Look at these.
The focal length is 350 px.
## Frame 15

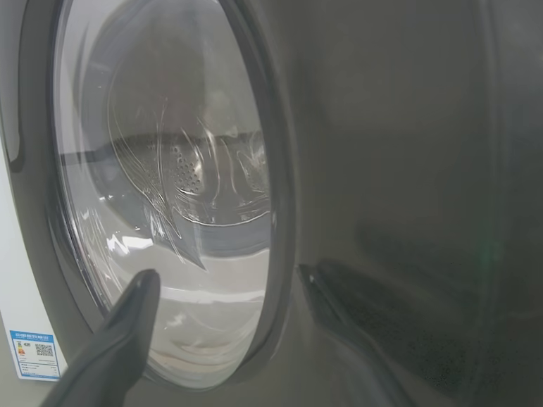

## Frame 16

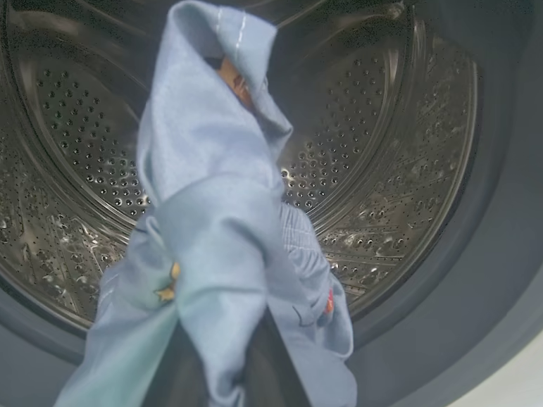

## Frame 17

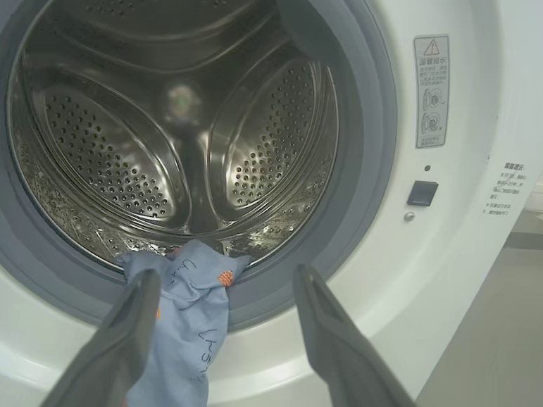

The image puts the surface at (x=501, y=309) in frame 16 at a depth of 16.5 cm.
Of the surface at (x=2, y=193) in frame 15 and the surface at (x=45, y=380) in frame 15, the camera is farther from the surface at (x=45, y=380) in frame 15.
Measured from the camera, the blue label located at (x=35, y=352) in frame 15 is 50.0 cm away.
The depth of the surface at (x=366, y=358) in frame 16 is 21.3 cm.
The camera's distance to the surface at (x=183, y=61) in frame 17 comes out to 53.5 cm.
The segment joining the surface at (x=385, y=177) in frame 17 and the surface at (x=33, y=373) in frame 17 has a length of 36.2 cm.
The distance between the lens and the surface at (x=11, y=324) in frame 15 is 47.4 cm.
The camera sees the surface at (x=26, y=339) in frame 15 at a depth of 48.8 cm.
